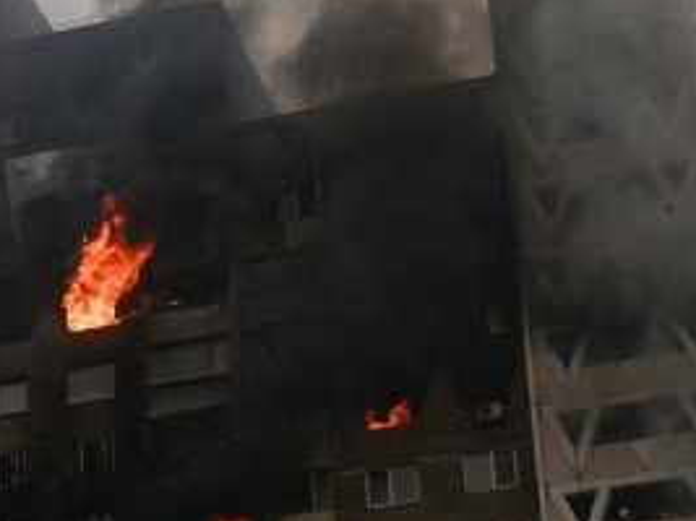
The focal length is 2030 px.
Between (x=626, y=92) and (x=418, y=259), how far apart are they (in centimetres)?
1012

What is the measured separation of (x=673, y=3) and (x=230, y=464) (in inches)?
961

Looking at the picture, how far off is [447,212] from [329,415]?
927 centimetres

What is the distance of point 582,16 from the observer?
79.6 m

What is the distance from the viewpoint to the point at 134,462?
77.7 meters

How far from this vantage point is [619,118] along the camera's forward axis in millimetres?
77298

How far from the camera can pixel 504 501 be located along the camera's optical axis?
7237 cm

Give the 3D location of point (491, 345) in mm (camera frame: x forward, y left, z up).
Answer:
(75559, -5349, -3160)

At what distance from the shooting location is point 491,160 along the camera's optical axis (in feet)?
260

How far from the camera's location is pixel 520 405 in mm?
73972

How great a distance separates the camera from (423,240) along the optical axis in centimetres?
7815

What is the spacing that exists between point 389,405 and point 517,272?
6.96 m

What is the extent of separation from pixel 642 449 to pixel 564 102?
48.0ft

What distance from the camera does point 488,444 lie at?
73.6 metres

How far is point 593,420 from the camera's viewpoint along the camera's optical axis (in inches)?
2851

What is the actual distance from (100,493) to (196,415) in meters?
4.76

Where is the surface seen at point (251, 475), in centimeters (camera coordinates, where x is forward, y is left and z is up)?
(7546, 361, -803)

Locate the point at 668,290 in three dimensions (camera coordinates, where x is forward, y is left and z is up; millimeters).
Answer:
(74040, -11704, -1098)
